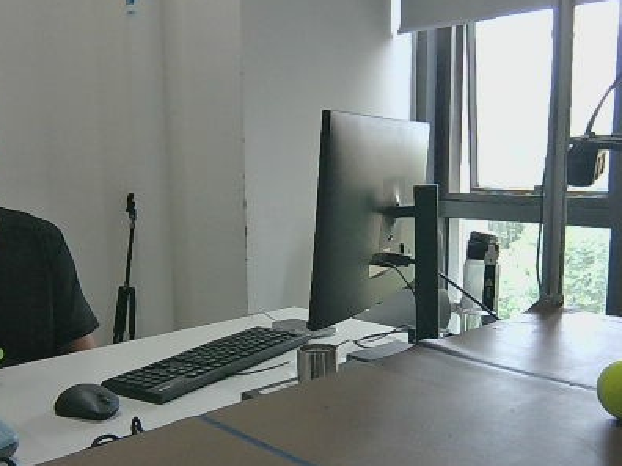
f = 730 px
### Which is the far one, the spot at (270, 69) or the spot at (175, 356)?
The spot at (270, 69)

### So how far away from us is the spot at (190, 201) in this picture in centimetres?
Around 265 cm

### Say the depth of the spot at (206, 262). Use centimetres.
Around 263 cm

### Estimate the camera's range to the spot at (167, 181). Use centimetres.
Around 271 cm

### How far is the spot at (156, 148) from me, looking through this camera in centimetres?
Around 268 cm

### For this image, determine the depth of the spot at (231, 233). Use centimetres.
Around 253 cm

